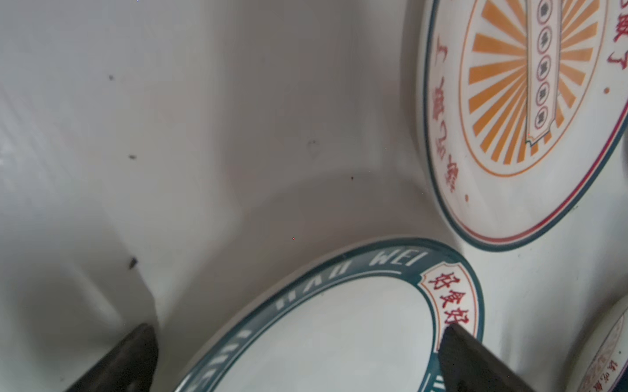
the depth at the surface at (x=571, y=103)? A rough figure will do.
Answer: About 7 in from the camera.
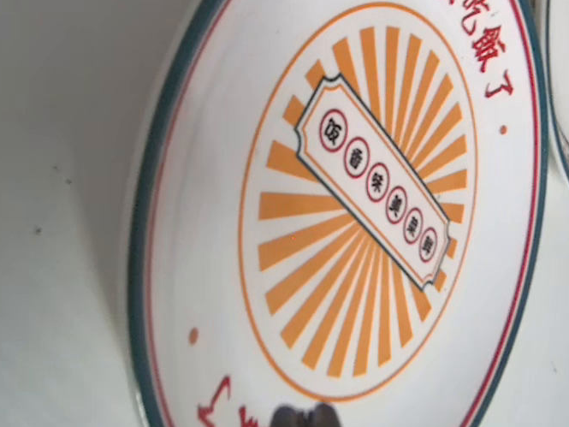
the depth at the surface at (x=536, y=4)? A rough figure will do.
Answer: About 9 in from the camera.
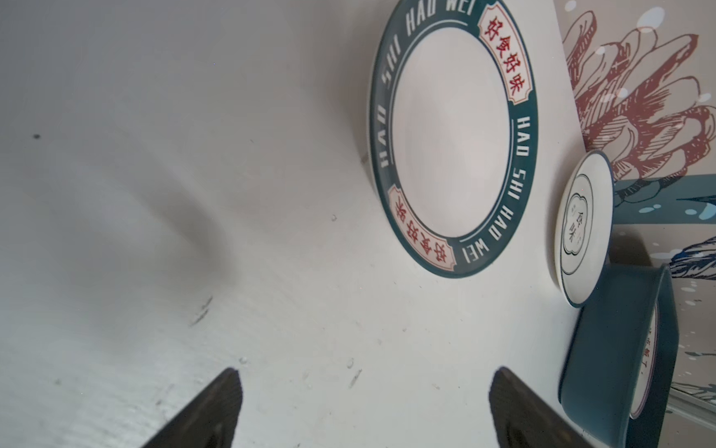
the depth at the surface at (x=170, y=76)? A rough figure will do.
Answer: About 4 in from the camera.
